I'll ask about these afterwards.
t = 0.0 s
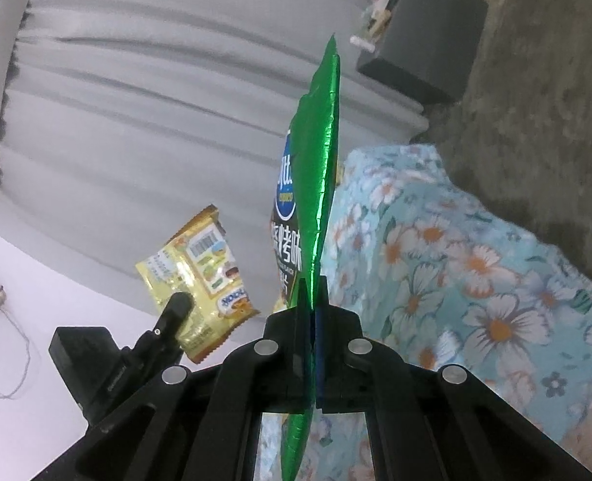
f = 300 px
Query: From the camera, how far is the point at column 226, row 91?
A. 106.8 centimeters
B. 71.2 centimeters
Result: A. 106.8 centimeters
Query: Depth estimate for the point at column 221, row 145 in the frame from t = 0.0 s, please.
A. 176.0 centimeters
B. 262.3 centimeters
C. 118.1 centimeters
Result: C. 118.1 centimeters
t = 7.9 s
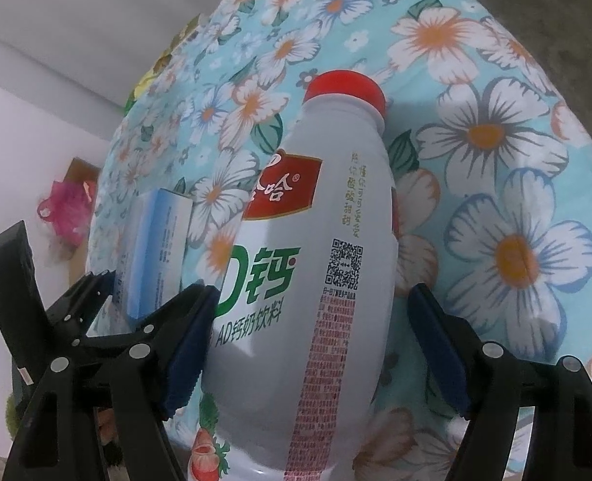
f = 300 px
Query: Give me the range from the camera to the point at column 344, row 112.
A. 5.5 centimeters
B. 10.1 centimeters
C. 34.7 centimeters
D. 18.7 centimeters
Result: B. 10.1 centimeters
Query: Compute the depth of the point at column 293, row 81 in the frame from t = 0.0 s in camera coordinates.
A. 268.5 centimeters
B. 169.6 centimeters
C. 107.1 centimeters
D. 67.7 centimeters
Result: C. 107.1 centimeters
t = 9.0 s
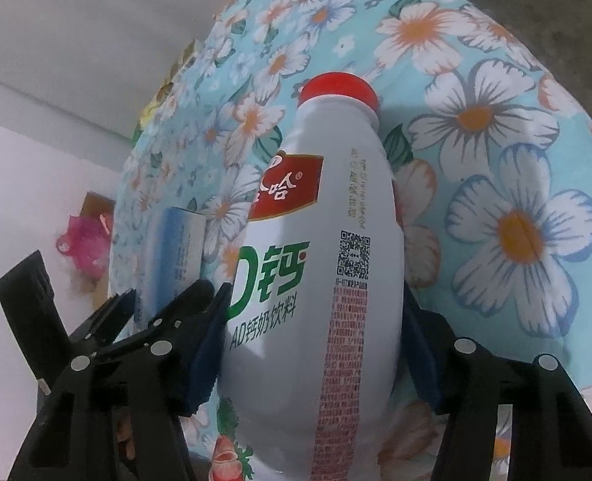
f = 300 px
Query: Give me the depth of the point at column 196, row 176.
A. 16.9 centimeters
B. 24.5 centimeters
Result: B. 24.5 centimeters
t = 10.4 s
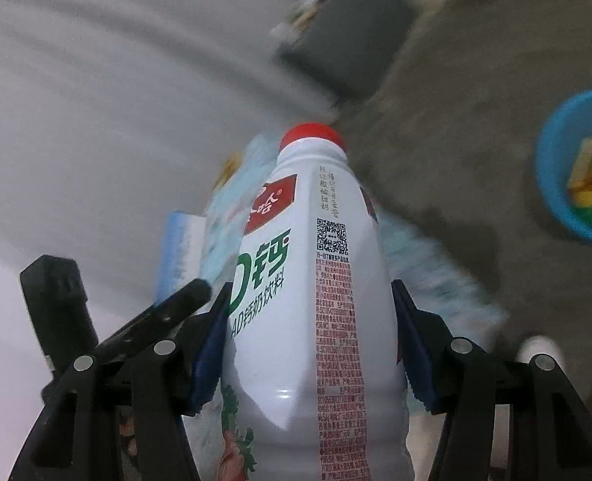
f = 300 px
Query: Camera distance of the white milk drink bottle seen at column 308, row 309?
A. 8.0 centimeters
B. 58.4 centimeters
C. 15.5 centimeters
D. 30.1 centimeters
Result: A. 8.0 centimeters
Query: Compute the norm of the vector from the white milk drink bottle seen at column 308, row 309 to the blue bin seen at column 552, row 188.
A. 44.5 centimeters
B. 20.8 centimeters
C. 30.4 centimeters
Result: A. 44.5 centimeters
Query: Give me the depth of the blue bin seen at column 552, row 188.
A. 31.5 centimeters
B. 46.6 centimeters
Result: A. 31.5 centimeters
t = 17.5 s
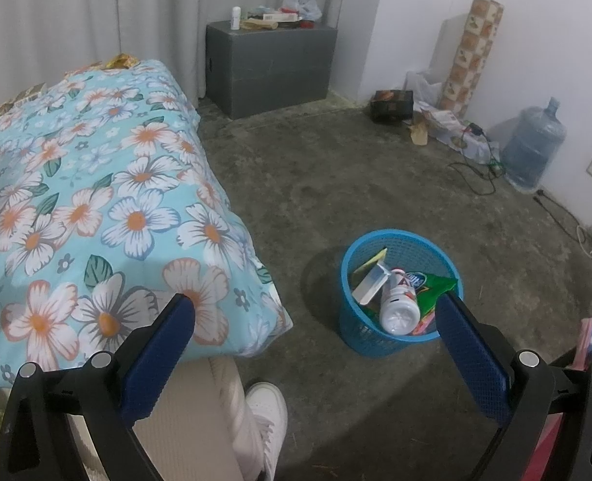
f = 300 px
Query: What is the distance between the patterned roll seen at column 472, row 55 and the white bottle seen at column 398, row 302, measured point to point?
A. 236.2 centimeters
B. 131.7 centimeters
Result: B. 131.7 centimeters
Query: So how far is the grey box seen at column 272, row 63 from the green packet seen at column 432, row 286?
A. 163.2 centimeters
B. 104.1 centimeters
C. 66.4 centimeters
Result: B. 104.1 centimeters
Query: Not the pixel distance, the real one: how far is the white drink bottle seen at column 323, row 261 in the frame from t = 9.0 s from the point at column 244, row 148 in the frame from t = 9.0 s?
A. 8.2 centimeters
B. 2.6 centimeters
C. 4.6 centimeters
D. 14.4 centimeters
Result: D. 14.4 centimeters
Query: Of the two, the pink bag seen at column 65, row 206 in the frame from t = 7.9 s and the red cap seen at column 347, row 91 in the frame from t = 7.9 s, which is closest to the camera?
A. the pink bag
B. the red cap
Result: B. the red cap
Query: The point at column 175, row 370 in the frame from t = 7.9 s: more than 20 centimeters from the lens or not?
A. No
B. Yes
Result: A. No
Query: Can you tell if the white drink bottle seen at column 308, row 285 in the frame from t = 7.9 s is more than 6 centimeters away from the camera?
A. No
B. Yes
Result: B. Yes
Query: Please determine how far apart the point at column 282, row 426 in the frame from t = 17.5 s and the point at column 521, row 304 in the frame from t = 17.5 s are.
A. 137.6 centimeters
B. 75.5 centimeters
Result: B. 75.5 centimeters
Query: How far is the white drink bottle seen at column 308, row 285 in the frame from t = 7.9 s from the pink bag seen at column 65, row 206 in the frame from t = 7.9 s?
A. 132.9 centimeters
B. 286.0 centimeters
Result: A. 132.9 centimeters
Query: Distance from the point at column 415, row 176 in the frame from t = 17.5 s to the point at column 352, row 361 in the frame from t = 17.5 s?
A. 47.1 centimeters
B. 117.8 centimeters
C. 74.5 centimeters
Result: C. 74.5 centimeters
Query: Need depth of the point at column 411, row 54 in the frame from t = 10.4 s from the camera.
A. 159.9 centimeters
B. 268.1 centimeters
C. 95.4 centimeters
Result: C. 95.4 centimeters
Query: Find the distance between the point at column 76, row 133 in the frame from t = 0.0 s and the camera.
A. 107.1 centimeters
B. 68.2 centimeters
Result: A. 107.1 centimeters
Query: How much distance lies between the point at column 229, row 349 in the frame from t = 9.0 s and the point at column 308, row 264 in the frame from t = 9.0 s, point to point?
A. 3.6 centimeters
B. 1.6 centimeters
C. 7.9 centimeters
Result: A. 3.6 centimeters
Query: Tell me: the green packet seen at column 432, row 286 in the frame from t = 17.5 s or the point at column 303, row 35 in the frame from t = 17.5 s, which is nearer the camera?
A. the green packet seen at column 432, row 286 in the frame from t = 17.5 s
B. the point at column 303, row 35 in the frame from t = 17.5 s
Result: A. the green packet seen at column 432, row 286 in the frame from t = 17.5 s
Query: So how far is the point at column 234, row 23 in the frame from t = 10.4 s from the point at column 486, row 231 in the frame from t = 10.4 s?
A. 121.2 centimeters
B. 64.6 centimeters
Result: A. 121.2 centimeters
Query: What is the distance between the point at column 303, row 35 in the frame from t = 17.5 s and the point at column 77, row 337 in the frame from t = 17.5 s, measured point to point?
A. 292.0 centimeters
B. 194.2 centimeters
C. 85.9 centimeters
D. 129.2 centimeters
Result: D. 129.2 centimeters
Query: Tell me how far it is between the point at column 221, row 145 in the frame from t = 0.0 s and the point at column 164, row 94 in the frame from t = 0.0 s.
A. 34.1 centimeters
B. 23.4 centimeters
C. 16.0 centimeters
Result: A. 34.1 centimeters
